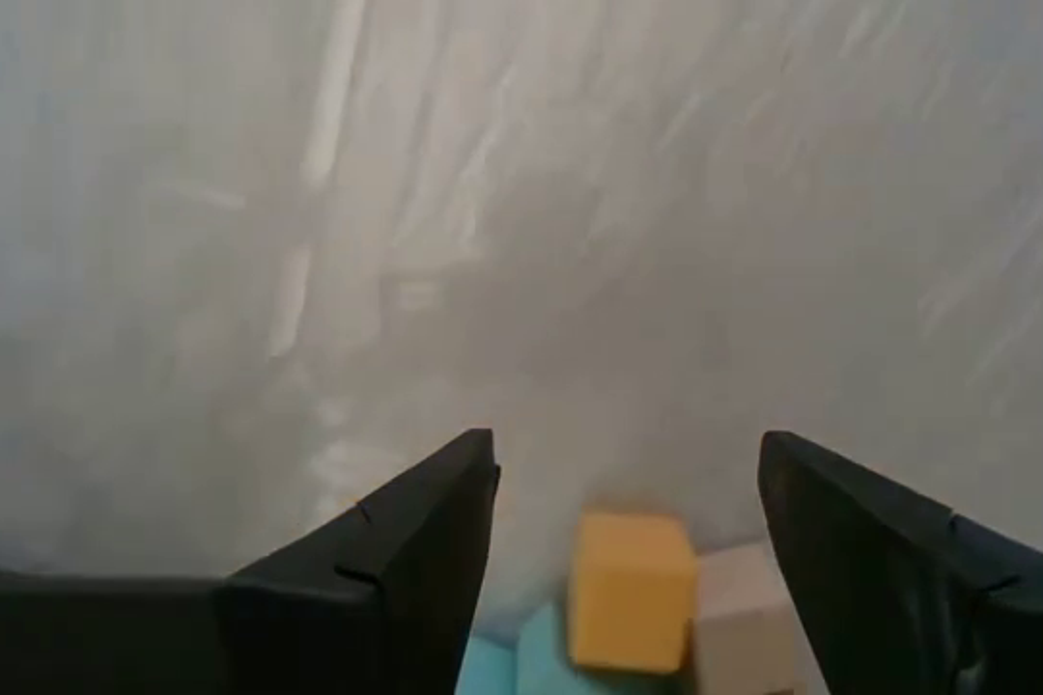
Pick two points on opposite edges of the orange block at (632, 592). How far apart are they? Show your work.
Real span ≈ 3.1 cm
Opposite edges: (570, 587), (693, 597)
Apparent span = √((693 - 570)² + (597 - 587)²) = 123 px
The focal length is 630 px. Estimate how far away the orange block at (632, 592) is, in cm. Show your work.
Depth = focal length × real span / apparent span = 630 × 3.1 / 123 = 15.9 cm
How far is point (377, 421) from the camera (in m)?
0.18
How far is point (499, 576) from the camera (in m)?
0.20
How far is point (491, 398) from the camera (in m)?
0.18
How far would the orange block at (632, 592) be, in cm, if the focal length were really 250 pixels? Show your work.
Depth = focal length × real span / apparent span = 250 × 3.1 / 123 = 6.3 cm
